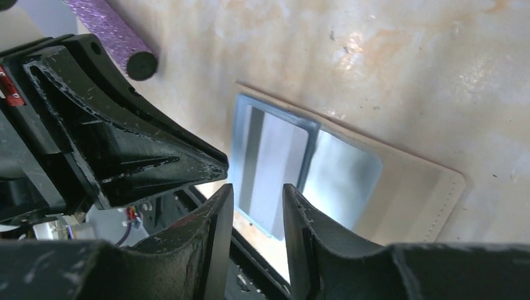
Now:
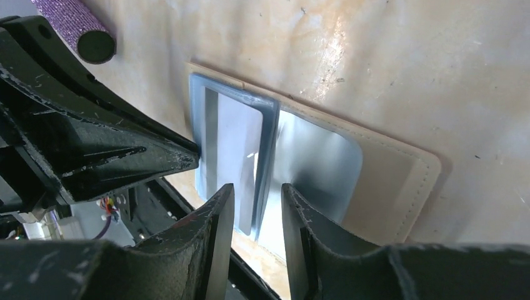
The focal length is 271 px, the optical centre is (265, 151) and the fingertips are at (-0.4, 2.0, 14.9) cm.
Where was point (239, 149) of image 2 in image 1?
[279, 164]
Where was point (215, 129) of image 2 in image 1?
[258, 145]
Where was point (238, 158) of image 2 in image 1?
[275, 170]
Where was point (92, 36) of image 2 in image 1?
[140, 57]
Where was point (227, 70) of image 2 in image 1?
[272, 93]
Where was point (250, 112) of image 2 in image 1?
[295, 131]
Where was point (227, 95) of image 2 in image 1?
[273, 115]
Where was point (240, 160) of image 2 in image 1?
[277, 173]
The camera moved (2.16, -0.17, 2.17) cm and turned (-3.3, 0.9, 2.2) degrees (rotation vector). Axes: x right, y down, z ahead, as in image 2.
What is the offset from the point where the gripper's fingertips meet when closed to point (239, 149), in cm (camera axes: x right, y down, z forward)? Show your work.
Same point in image 1: (279, 164)
Lens distortion: small
With the camera's turn undone = (279, 164) rotated by (3.3, -0.9, -2.2) degrees = (275, 148)
Disparity in x = 275 − 239 = 36 px
Pixels from centre = 275 − 265 = 10 px
Depth = (focal length × move right − pixels from centre × move ahead) / disparity = (271 × 2.16 − 10 × 2.17) / 36 = (585.36 − 21.7) / 36 = 563.66 / 36 = 15.7 cm
Right of the camera = (x − centre x) × depth / focal length = (239 − 265) × 15.7 / 271 = -1.5 cm
Down from the camera = (y − centre y) × depth / focal length = (149 − 151) × 15.7 / 271 = -0.1 cm
Offset = (right, down, depth) − fingertips = (-1.5, -0.1, 15.7) − (-0.4, 2.0, 14.9) = (-1.1, -2.1, 0.8) cm
Between the fingers? no
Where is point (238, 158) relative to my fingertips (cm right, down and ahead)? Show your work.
Same point in image 1: (275, 170)
Lens distortion: small
With the camera's turn undone = (275, 170) rotated by (3.3, -0.9, -2.2) degrees = (271, 154)
Disparity in x = 271 − 238 = 33 px
Pixels from centre = 271 − 265 = 6 px
Depth = (focal length × move right − pixels from centre × move ahead) / disparity = (271 × 2.16 − 6 × 2.17) / 33 = (585.36 − 13.02) / 33 = 572.34 / 33 = 17.3 cm
Right of the camera = (x − centre x) × depth / focal length = (238 − 265) × 17.3 / 271 = -1.7 cm
Down from the camera = (y − centre y) × depth / focal length = (158 − 151) × 17.3 / 271 = 0.4 cm
Offset = (right, down, depth) − fingertips = (-1.7, 0.4, 17.3) − (-0.4, 2.0, 14.9) = (-1.3, -1.6, 2.4) cm
Between the fingers? no
